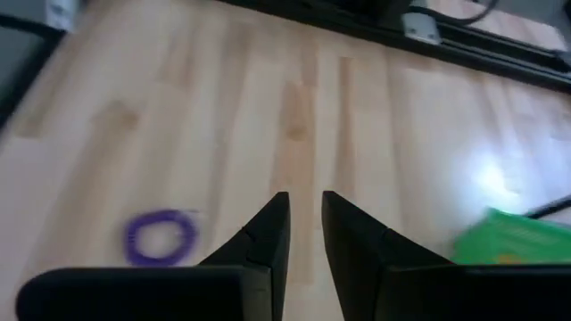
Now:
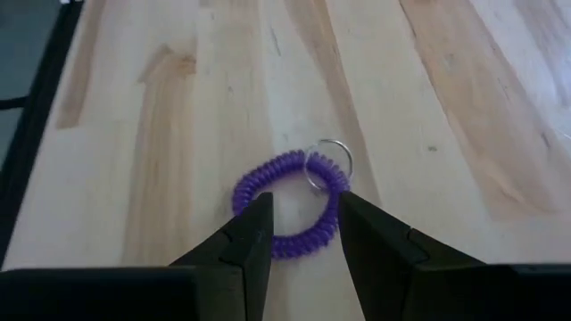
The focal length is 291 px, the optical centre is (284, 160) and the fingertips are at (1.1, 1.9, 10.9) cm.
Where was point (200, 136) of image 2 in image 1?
[120, 179]
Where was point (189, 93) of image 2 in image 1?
[124, 143]
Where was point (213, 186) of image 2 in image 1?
[115, 217]
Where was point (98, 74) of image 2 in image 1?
[61, 102]
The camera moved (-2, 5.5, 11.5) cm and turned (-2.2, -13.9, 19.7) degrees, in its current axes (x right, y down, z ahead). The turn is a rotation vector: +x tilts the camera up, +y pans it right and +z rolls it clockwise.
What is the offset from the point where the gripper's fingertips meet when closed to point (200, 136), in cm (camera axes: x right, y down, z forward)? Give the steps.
Match in image 1: (120, 179)
Lens distortion: small
With the camera's turn undone = (120, 179) rotated by (2.2, 13.9, -19.7) degrees = (215, 204)
Parallax in y = 204 - 136 = 68 px
Pixels from centre = 204 - 160 = 44 px
Depth = (focal length * move down - pixels from centre * move ahead) / parallax = (291 * 5.5 - 44 * 11.5) / 68 = (1600.5 - 506) / 68 = 1094.5 / 68 = 16.1 cm
Right of the camera = (x - centre x) * depth / focal length = (200 - 284) * 16.1 / 291 = -4.6 cm
Down from the camera = (y - centre y) * depth / focal length = (136 - 160) * 16.1 / 291 = -1.3 cm
From the fingertips = (right, down, depth) - fingertips = (-4.6, -1.3, 16.1) - (1.1, 1.9, 10.9) = (-5.7, -3.2, 5.2) cm
Between the fingers? no
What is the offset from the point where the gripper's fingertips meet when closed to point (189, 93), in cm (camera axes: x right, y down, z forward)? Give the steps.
Match in image 1: (124, 143)
Lens distortion: small
With the camera's turn undone = (124, 143) rotated by (2.2, 13.9, -19.7) degrees = (207, 173)
Parallax in y = 173 - 93 = 80 px
Pixels from centre = 173 - 160 = 13 px
Depth = (focal length * move down - pixels from centre * move ahead) / parallax = (291 * 5.5 - 13 * 11.5) / 80 = (1600.5 - 149.5) / 80 = 1451 / 80 = 18.1 cm
Right of the camera = (x - centre x) * depth / focal length = (189 - 284) * 18.1 / 291 = -5.9 cm
Down from the camera = (y - centre y) * depth / focal length = (93 - 160) * 18.1 / 291 = -4.2 cm
From the fingertips = (right, down, depth) - fingertips = (-5.9, -4.2, 18.1) - (1.1, 1.9, 10.9) = (-7.0, -6.1, 7.2) cm
Between the fingers? no
